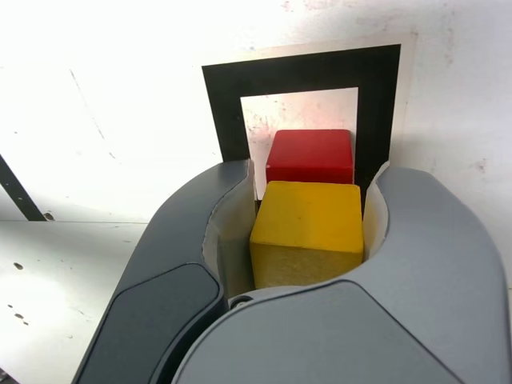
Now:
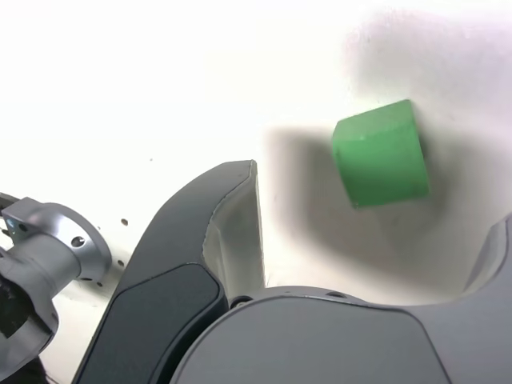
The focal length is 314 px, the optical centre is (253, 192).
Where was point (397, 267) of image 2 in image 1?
out of view
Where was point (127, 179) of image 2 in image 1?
out of view
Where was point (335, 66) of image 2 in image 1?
out of view
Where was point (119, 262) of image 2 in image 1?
out of view
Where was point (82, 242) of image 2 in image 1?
out of view
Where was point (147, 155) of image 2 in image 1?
out of view
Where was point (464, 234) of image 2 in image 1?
out of view
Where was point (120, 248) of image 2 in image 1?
out of view
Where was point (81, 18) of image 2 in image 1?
out of view
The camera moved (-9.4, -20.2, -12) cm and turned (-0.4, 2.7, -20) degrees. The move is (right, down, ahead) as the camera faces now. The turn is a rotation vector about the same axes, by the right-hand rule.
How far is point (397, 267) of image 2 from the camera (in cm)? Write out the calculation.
Match in image 1: out of view, so can't triangulate
Depth by eye: about 22.8 cm
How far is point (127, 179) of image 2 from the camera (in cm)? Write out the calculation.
Match in image 1: out of view, so can't triangulate
Depth by eye: about 27.5 cm
